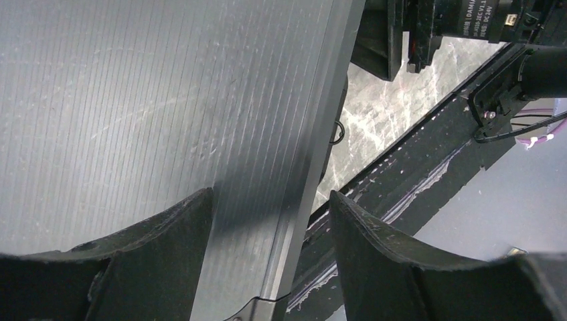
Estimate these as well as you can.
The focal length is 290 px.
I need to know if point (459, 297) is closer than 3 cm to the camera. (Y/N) N
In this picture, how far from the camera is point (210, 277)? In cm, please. 15.5 cm
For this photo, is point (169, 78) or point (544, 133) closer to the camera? point (169, 78)
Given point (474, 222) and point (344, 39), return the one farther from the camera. point (474, 222)
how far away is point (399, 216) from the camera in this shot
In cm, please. 36.8 cm
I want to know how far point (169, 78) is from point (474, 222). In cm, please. 45.7 cm
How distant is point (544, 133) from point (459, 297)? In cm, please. 52.9 cm
